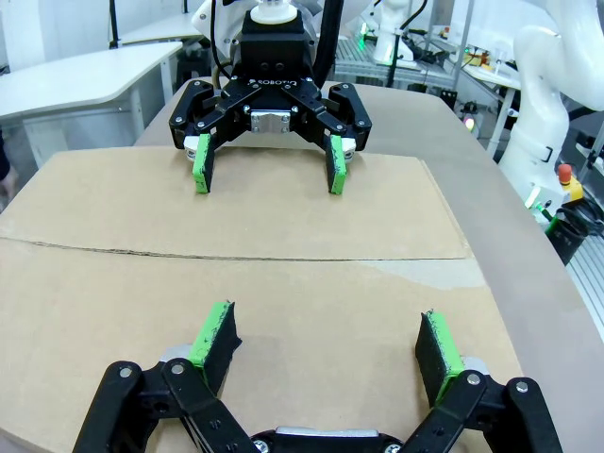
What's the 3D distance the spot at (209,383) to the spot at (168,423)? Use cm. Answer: 2.6 cm
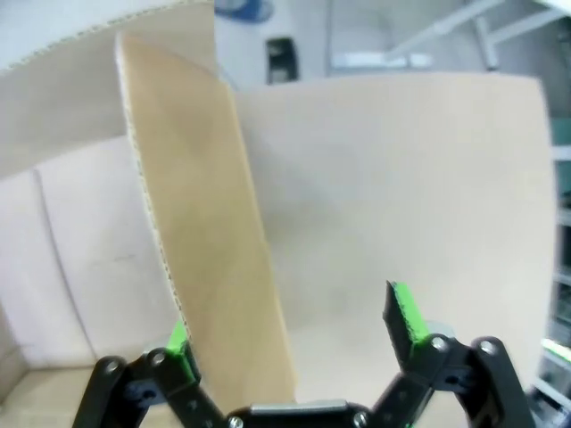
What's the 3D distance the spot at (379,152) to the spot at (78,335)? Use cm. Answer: 40.5 cm
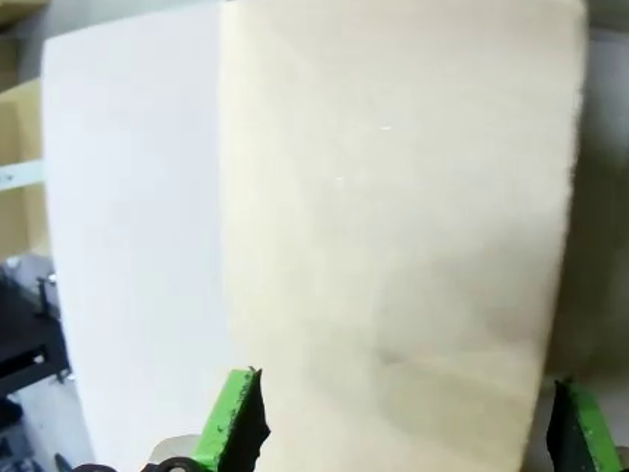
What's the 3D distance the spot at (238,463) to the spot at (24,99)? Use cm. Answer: 172.9 cm
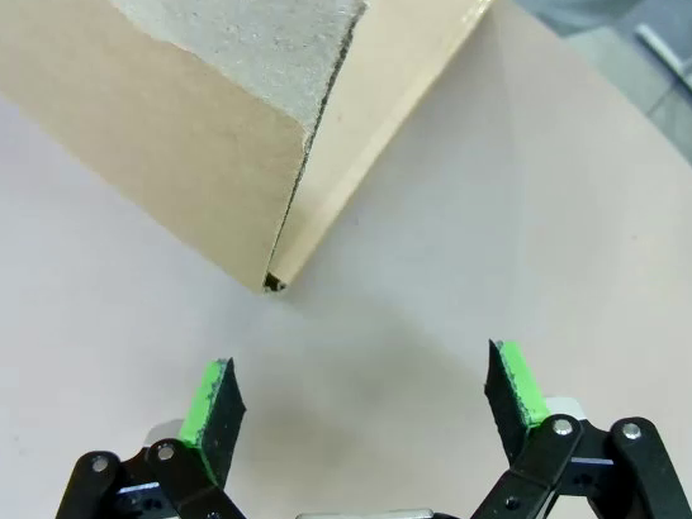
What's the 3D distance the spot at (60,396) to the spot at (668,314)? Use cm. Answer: 40.7 cm
